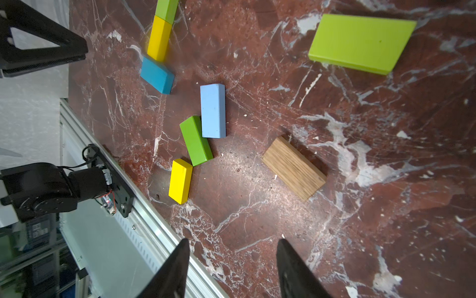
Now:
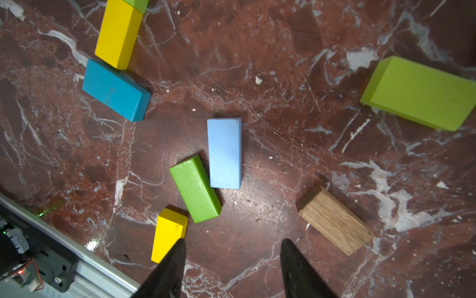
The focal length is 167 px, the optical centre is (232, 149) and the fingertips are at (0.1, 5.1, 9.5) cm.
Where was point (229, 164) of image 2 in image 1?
[212, 118]
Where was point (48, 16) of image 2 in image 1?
[130, 37]
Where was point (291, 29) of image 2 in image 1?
[255, 12]
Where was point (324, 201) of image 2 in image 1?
[279, 147]
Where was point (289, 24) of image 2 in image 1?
[254, 9]
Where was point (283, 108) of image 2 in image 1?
[252, 73]
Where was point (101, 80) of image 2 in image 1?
[148, 68]
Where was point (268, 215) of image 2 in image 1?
[245, 165]
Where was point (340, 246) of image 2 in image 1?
[295, 192]
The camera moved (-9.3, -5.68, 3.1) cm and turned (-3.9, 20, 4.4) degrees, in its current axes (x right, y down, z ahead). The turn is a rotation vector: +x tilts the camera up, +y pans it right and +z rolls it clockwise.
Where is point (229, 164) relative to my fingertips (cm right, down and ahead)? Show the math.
Match in image 1: (212, 118)
Lens distortion: small
Corrected for the turn = (212, 118) rotated by (3.9, -20, -4.4) degrees = (143, 106)
Disparity in x = 143 - 229 = -86 px
Pixels from centre = 143 - 232 = -89 px
Depth = (focal length · move right - pixels from centre · move ahead) / disparity = (167 · (-9.3) - (-89) · 3.1) / (-86) = (-1553.1 - (-275.9)) / (-86) = -1277.2 / (-86) = 14.9 cm
Right of the camera = (x - centre x) · depth / focal length = (229 - 232) · 14.9 / 167 = -0.3 cm
Down from the camera = (y - centre y) · depth / focal length = (164 - 149) · 14.9 / 167 = 1.3 cm
From the fingertips = (right, down, depth) - fingertips = (-0.3, 1.3, 14.9) - (0.1, 5.1, 9.5) = (-0.4, -3.8, 5.4) cm
Between the fingers? no
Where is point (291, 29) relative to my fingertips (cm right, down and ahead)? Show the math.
Match in image 1: (255, 12)
Lens distortion: small
Corrected for the turn = (255, 12) rotated by (3.9, -20, -4.4) degrees = (183, -11)
Disparity in x = 183 - 291 = -108 px
Pixels from centre = 183 - 232 = -49 px
Depth = (focal length · move right - pixels from centre · move ahead) / disparity = (167 · (-9.3) - (-49) · 3.1) / (-108) = (-1553.1 - (-151.9)) / (-108) = -1401.2 / (-108) = 13.0 cm
Right of the camera ≈ 4.6 cm
Down from the camera ≈ -8.7 cm
From the fingertips = (right, down, depth) - fingertips = (4.6, -8.7, 13.0) - (0.1, 5.1, 9.5) = (4.5, -13.8, 3.5) cm
Between the fingers? no
